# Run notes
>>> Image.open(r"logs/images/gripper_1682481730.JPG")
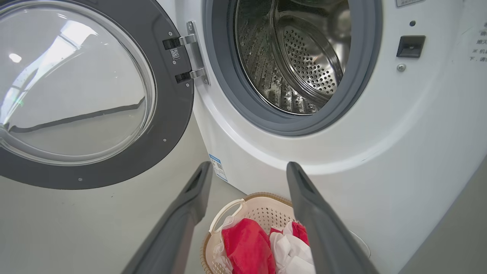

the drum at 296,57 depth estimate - 65.0 centimeters
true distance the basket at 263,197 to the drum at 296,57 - 49.1 centimeters
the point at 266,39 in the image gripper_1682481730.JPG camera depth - 63.1 centimeters
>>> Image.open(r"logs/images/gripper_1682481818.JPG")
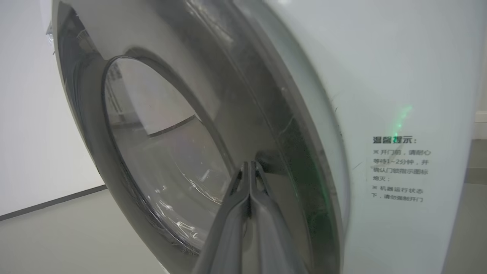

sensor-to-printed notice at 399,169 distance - 12.4 centimeters
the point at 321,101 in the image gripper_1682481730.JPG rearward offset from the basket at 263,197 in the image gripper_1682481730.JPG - 15.1 centimeters
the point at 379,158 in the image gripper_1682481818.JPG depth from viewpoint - 12.9 centimeters
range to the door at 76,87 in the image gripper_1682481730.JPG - 36.7 centimeters
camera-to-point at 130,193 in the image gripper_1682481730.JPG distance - 80.7 centimeters
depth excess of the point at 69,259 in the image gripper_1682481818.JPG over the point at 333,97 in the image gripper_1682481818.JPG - 67.7 centimeters
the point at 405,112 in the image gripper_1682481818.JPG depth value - 11.1 centimeters
